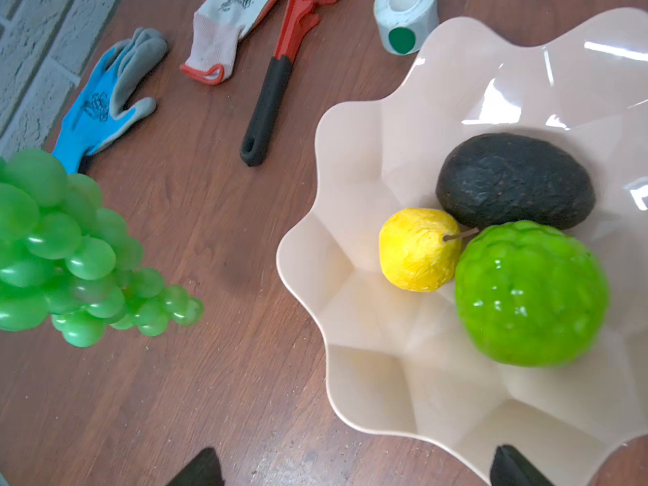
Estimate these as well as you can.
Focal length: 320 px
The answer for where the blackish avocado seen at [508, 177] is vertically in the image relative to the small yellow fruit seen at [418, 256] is up.
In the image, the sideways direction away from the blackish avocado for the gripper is left.
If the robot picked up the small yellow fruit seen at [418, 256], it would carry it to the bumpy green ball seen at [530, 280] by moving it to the right in the frame.
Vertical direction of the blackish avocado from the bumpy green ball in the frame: up
